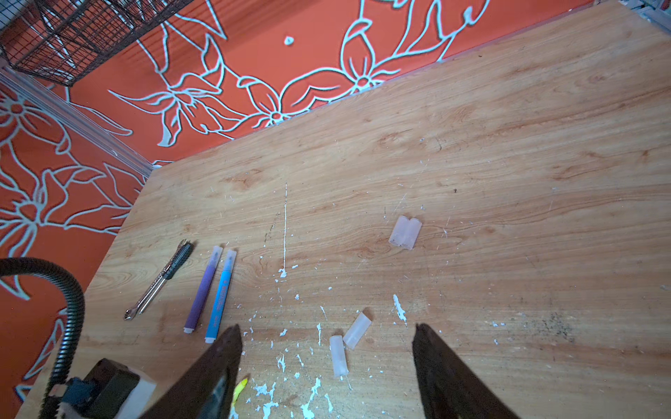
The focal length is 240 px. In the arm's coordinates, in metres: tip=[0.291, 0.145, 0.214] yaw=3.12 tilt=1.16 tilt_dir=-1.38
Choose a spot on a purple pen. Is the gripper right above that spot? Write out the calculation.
Purple pen: pixel (203, 290)
Where the gripper would land: (410, 368)
Error right in the image ≈ -0.314 m
Error up in the image ≈ 0.112 m
Image right, in the arm's axes = (cos(yaw), sin(yaw)) = (cos(3.12), sin(3.12)) = (-1.000, 0.022)
Image up, in the arm's axes = (-sin(yaw), cos(yaw)) = (-0.022, -1.000)
Move = error right · image right + error up · image up = -0.314 · (-1.000, 0.022) + 0.112 · (-0.022, -1.000) = (0.312, -0.119) m
Target = tip + move = (0.291, 0.145) + (0.312, -0.119) = (0.603, 0.026) m
Length of the move = √(0.312² + (-0.119)²) = 0.334 m
Lined up (within 0.02 m)? 0.334 ≥ 0.02, so no
